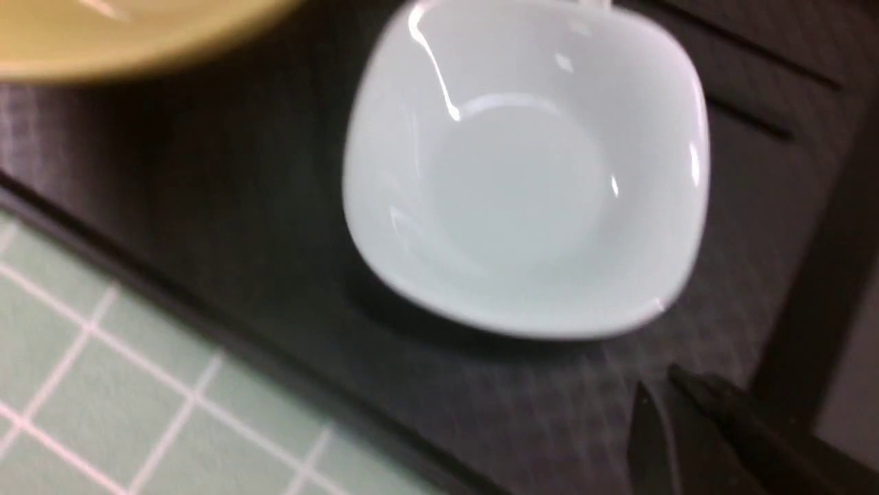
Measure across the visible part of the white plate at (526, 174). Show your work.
Actual size ≈ 12.7 cm
Edges: (346, 147), (707, 187)
Apparent size = √((707 - 346)² + (187 - 147)²) = 363 px
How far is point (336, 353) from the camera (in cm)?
22.9
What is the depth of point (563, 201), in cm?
24.1
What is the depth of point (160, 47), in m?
0.152
